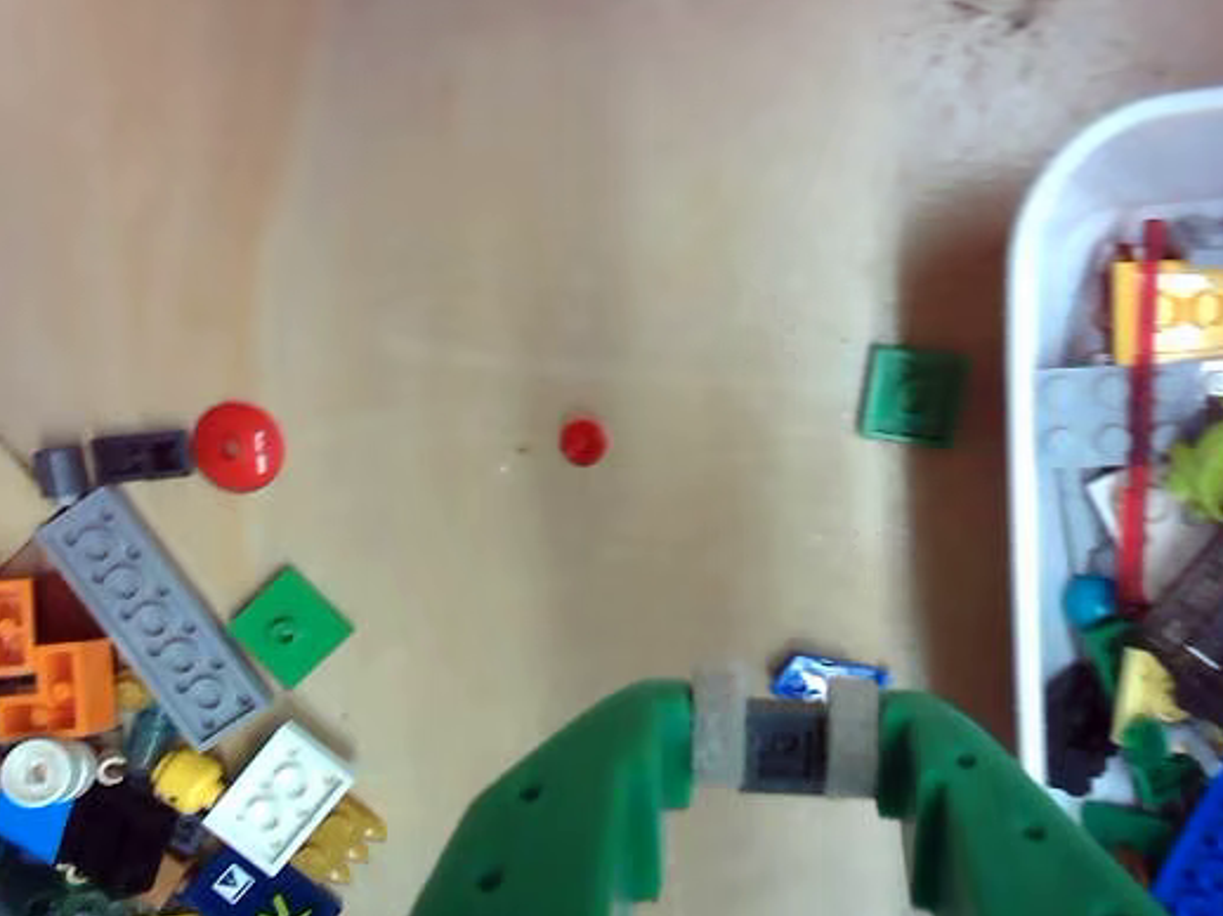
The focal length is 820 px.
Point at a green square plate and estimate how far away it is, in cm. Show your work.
Pixel: (907, 395)
Edge pixels: (863, 388), (961, 403)
Span in the image = sqrt((961 - 863)^2 + (403 - 388)^2) = 99 px
Real span: about 1.8 cm
Distance from the camera = focal length * real span / span in the image = 820 * 1.8 / 99 = 14.9 cm
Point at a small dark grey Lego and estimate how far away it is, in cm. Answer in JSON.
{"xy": [777, 751], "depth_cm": 10.7}
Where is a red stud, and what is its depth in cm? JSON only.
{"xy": [581, 437], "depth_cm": 16.0}
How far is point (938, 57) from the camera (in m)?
0.141
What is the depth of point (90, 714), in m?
0.148
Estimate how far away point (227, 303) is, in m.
0.161
